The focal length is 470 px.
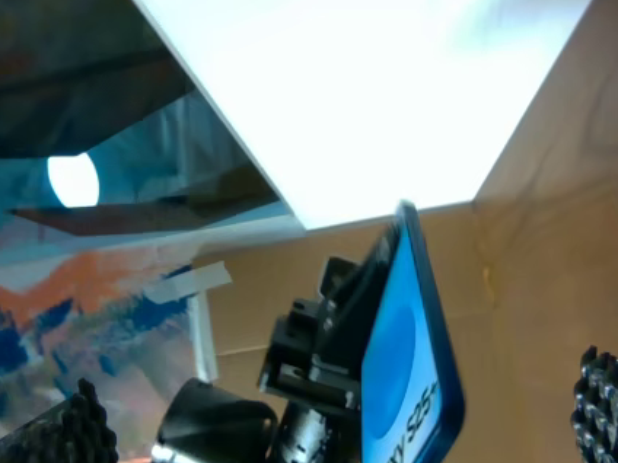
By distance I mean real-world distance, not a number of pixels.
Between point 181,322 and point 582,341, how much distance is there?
784 millimetres

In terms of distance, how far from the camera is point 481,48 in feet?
1.470

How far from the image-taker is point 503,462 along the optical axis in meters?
0.850

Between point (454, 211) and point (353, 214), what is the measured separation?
0.681 feet

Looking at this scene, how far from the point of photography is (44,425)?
7.9 centimetres

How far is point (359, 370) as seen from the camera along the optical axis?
247 mm

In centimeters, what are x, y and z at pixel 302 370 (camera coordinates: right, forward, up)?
(-0.3, 26.5, -7.8)

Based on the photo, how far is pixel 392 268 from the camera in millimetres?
240

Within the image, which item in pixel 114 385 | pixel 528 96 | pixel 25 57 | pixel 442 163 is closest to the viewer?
pixel 528 96

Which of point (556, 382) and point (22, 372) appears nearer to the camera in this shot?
point (556, 382)

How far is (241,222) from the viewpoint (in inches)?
41.52

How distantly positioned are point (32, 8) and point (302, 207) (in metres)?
0.888

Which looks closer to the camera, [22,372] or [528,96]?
[528,96]

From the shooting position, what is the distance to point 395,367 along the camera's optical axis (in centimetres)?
19.2

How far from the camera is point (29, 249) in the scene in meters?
1.112

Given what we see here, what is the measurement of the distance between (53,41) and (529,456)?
1384 mm

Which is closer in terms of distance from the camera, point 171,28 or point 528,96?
point 171,28

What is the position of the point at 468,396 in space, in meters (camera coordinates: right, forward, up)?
(0.305, 0.882, -0.315)

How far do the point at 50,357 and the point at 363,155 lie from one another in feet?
2.796

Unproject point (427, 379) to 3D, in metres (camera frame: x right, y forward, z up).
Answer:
(0.040, 0.154, -0.049)

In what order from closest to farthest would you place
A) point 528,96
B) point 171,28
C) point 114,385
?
1. point 171,28
2. point 528,96
3. point 114,385

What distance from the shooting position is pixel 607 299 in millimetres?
457

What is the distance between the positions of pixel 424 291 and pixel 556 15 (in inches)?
14.03
